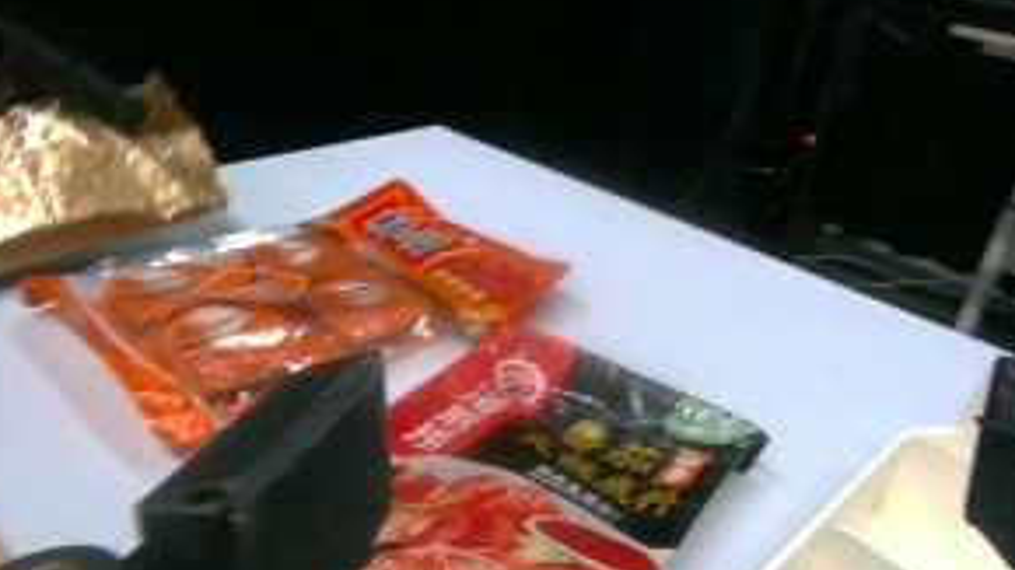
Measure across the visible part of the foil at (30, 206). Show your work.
Physical size ~ 8.1 cm
Edge pixels: (3, 113), (47, 261)
Apparent size = sqrt((47 - 3)**2 + (261 - 113)**2) = 154 px
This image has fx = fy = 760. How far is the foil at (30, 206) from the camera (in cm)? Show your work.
Depth = focal length * physical size / apparent size = 760 * 8.1 / 154 = 40.0 cm
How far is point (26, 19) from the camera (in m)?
0.99
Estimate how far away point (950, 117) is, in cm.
205.8
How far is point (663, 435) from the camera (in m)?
0.36
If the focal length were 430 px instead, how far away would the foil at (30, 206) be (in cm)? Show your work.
Depth = focal length * physical size / apparent size = 430 * 8.1 / 154 = 22.6 cm
